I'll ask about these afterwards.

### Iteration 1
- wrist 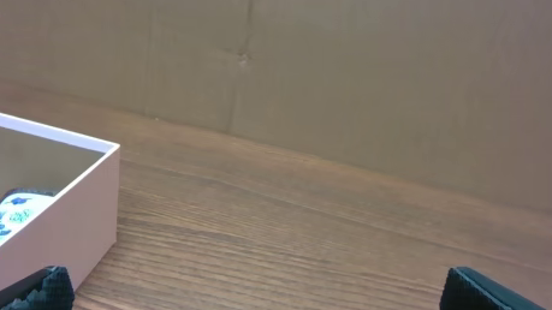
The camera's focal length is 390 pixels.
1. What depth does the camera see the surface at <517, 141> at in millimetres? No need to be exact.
597
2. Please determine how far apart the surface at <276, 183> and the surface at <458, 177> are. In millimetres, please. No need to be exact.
299
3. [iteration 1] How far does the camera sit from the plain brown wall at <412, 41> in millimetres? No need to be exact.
552

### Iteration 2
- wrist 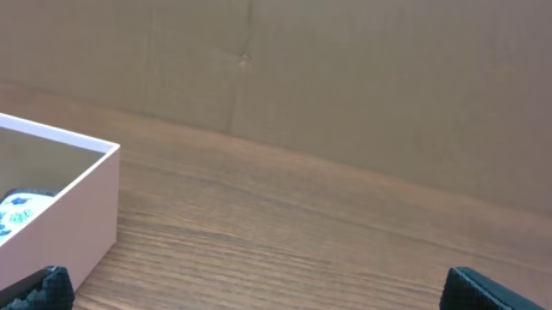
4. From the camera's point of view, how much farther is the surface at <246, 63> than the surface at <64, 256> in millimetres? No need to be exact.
314
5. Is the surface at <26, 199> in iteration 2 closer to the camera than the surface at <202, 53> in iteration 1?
yes
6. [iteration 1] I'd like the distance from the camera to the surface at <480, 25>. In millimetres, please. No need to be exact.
535
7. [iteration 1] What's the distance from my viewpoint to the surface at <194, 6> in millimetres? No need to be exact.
560
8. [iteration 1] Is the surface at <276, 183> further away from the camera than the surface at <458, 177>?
no
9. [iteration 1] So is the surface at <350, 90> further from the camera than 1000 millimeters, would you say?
no
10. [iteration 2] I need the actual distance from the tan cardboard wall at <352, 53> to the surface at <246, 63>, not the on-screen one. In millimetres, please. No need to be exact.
158
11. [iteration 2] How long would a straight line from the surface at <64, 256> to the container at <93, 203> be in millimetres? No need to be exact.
47
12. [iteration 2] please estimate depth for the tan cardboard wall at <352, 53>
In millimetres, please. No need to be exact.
567
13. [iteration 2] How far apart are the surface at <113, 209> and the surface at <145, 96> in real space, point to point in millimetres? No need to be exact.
325
